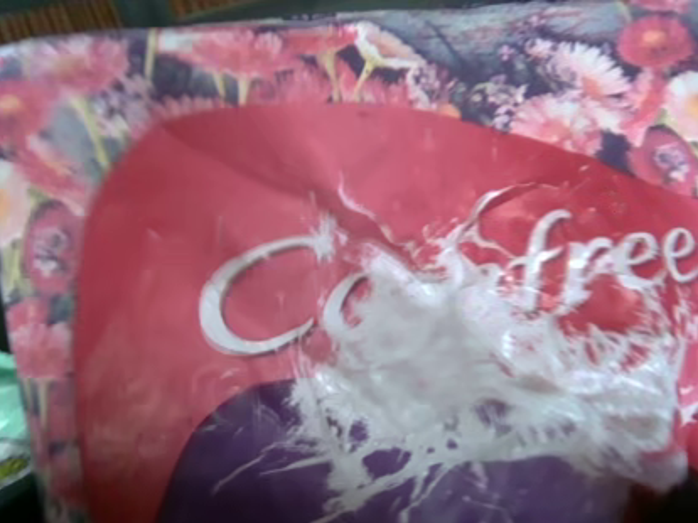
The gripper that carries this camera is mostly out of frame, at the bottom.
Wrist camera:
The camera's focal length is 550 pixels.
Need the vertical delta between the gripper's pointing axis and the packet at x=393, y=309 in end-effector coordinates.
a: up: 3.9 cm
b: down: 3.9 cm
a
